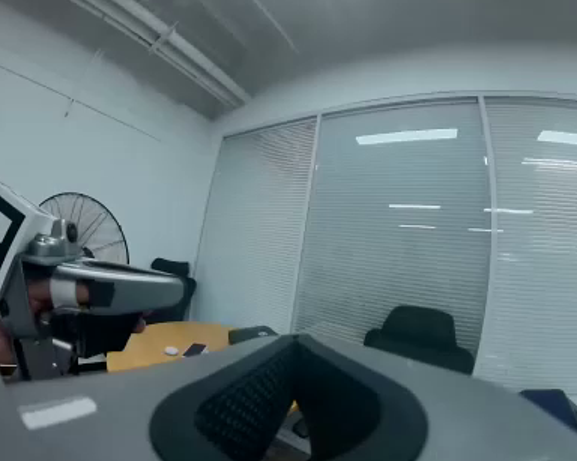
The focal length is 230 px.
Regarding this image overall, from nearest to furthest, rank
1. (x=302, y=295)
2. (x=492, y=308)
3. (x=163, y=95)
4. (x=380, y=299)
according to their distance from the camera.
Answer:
(x=492, y=308), (x=380, y=299), (x=302, y=295), (x=163, y=95)

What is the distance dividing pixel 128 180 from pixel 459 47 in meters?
2.74

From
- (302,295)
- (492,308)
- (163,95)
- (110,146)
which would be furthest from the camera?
(163,95)

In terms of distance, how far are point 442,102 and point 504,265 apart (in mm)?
986

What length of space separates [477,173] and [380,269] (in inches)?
28.94

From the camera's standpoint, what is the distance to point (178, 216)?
207.5 cm

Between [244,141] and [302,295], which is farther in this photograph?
[244,141]

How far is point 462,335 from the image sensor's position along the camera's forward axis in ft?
2.87

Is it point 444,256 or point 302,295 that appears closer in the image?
point 444,256

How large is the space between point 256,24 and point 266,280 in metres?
2.67

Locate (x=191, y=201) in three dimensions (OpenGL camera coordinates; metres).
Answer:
(-0.974, 0.286, -2.174)

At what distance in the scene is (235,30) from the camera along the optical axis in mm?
1885

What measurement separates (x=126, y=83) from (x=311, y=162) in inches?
74.53

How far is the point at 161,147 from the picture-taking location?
1.94 meters

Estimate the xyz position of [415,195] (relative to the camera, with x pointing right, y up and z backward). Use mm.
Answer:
(696, 190, -1137)

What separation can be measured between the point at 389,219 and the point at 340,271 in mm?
411

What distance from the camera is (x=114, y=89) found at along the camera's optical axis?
1.55 m

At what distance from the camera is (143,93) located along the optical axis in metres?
1.76

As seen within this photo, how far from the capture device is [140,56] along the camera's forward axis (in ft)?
5.51

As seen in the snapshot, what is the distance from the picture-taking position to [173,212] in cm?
203.9

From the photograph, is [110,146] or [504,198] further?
[110,146]

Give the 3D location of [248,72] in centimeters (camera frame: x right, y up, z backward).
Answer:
(-45.6, 177.3, -222.9)

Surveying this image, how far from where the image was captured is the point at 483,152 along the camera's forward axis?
945 millimetres
